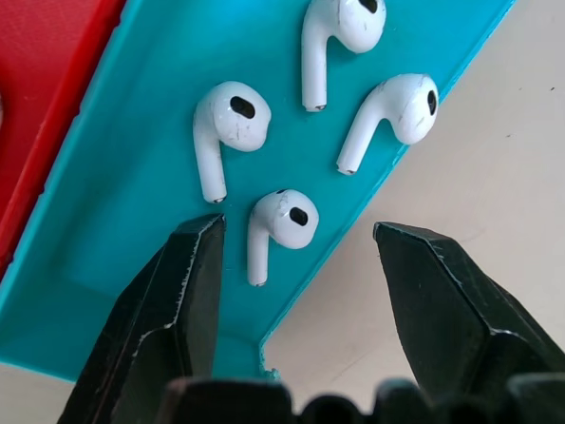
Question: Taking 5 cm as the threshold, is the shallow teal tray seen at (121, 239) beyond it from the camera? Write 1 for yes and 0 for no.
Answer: 1

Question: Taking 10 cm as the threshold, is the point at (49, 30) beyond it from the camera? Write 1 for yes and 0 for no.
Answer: 0

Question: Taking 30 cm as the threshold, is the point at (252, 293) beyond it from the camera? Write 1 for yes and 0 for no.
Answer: 0

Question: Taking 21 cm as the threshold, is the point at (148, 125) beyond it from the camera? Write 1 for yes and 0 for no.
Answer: 0

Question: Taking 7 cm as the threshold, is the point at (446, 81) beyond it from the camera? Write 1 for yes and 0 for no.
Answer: 1

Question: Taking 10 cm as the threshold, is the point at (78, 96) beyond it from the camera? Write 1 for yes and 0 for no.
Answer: 0

